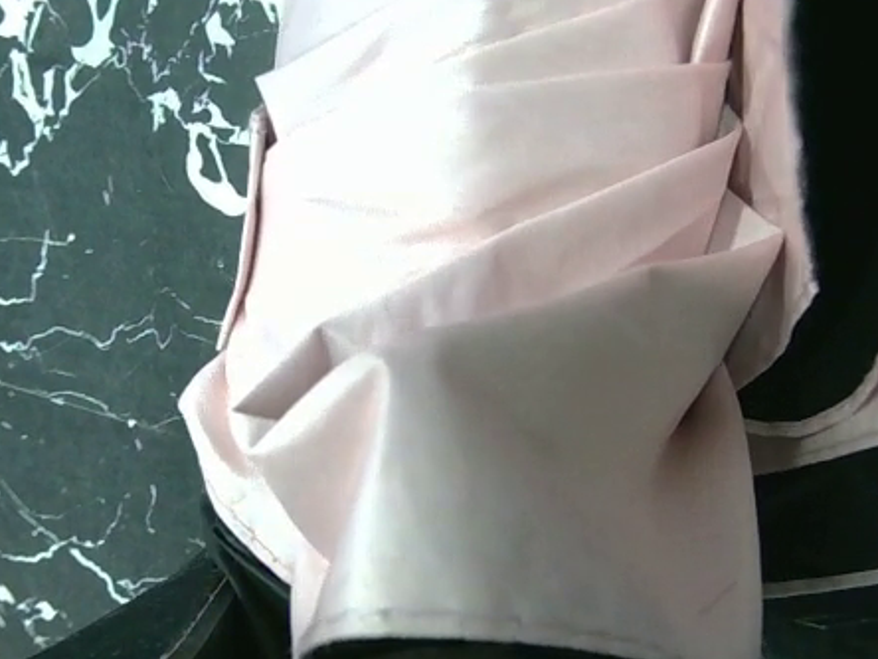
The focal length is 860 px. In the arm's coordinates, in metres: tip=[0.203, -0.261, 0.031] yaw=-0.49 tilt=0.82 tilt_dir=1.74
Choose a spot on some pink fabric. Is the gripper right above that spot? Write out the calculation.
Pink fabric: pixel (526, 276)
Where the gripper would land: (460, 494)
Offset right in the picture ≈ 0.038 m
Offset up in the picture ≈ 0.048 m
Picture right, in the arm's axes = (cos(yaw), sin(yaw)) = (cos(-0.49), sin(-0.49)) = (0.882, -0.471)
Picture up, in the arm's axes = (-sin(yaw), cos(yaw)) = (0.471, 0.882)
Move = offset right × picture right + offset up × picture up = 0.038 × (0.882, -0.471) + 0.048 × (0.471, 0.882) = (0.056, 0.024) m
Goal = tip + move = (0.203, -0.261) + (0.056, 0.024) = (0.259, -0.237) m
Distance to move = √(0.056² + 0.024²) = 0.061 m
Lined up (within 0.02 m)? 0.061 ≥ 0.02, so no
